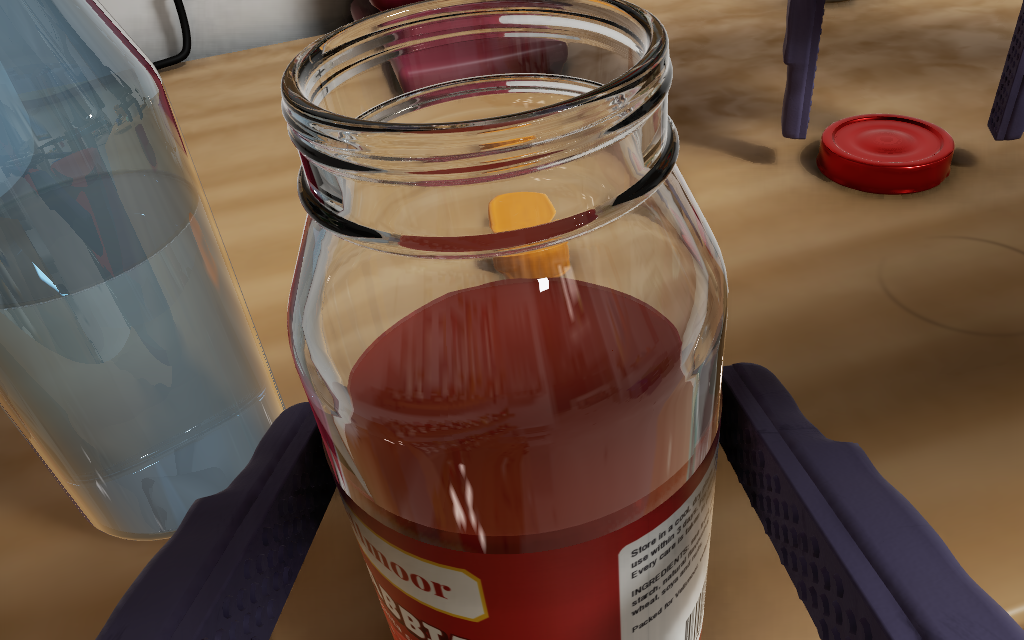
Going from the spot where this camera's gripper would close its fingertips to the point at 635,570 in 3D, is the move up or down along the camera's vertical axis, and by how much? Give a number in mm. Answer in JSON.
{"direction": "down", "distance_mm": 21}

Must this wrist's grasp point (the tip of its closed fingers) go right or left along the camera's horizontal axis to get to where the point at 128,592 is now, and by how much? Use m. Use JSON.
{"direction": "left", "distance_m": 0.056}

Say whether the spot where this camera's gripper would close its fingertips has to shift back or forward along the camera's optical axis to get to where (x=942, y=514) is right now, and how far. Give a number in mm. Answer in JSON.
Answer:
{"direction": "forward", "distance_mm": 57}

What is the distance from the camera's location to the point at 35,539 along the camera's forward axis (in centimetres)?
25.2

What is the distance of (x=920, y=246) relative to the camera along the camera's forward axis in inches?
12.84

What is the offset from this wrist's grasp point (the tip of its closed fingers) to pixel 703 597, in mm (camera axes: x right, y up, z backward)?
(39, -40, -4)

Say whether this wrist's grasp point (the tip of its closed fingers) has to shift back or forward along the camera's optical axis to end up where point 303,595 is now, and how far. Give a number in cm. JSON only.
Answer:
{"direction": "forward", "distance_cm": 5.8}

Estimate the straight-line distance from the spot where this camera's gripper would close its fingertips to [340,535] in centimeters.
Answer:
10.3

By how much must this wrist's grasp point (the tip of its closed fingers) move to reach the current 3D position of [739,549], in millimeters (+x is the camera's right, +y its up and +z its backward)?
(62, -44, -55)

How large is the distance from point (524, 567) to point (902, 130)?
346mm

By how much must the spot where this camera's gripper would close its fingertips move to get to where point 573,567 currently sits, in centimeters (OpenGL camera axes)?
(0.7, -1.8, 4.2)

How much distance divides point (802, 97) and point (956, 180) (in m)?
0.082

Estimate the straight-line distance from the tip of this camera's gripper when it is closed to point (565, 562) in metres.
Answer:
0.047

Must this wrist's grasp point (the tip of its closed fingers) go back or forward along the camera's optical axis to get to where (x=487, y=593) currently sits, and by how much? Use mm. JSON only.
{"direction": "back", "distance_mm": 38}

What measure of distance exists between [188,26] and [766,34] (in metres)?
0.432

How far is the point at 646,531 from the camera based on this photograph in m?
0.127

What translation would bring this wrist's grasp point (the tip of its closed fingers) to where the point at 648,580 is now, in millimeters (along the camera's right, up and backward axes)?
(21, -24, 31)

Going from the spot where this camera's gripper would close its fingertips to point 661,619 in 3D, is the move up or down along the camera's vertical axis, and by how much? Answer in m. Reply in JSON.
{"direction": "down", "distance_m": 0.036}

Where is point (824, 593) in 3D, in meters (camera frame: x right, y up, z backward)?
(0.042, -0.037, -0.105)

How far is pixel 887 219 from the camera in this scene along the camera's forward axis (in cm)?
34.4
